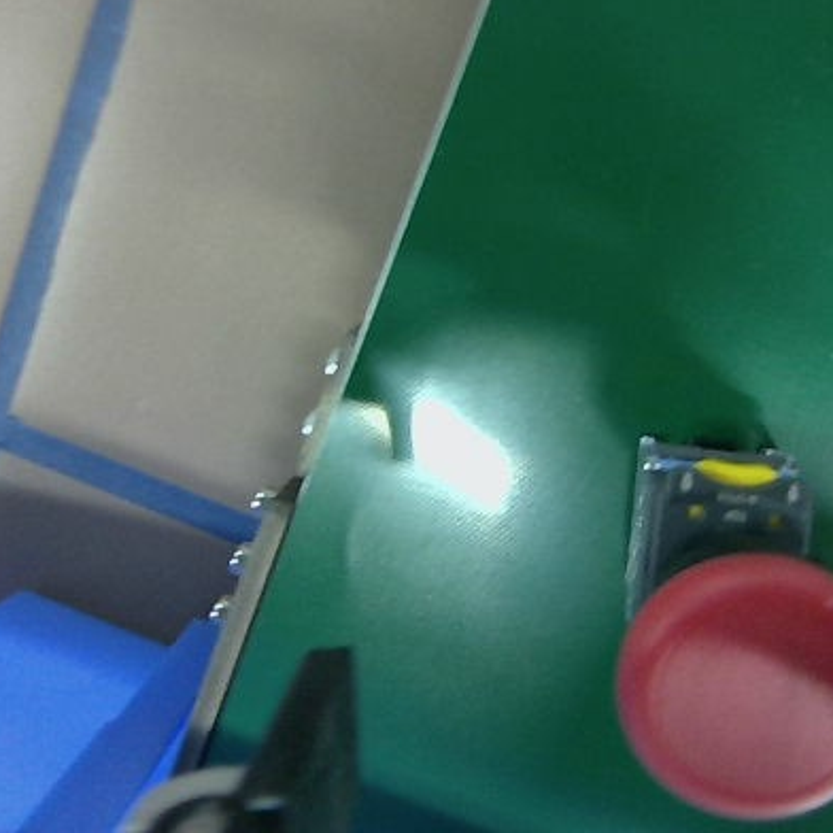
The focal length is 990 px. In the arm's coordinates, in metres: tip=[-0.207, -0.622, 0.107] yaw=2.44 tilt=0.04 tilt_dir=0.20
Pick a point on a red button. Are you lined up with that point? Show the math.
Red button: at (755, 687)
Spot straight below the gripper: (615, 680)
Offset right in the image ≈ 0.021 m
Offset up in the image ≈ 0.005 m
Image right, in the arm's axes = (cos(yaw), sin(yaw)) = (cos(2.44), sin(2.44)) = (-0.764, 0.645)
Image up, in the arm's axes = (-sin(yaw), cos(yaw)) = (-0.645, -0.764)
Move = offset right · image right + offset up · image up = 0.021 · (-0.764, 0.645) + 0.005 · (-0.645, -0.764) = (-0.019, 0.010) m
Target = tip + move = (-0.207, -0.622) + (-0.019, 0.010) = (-0.226, -0.612) m
Length of the move = √((-0.019)² + 0.010²) = 0.021 m
Lined up (within 0.02 m)? 0.021 ≥ 0.02, so no
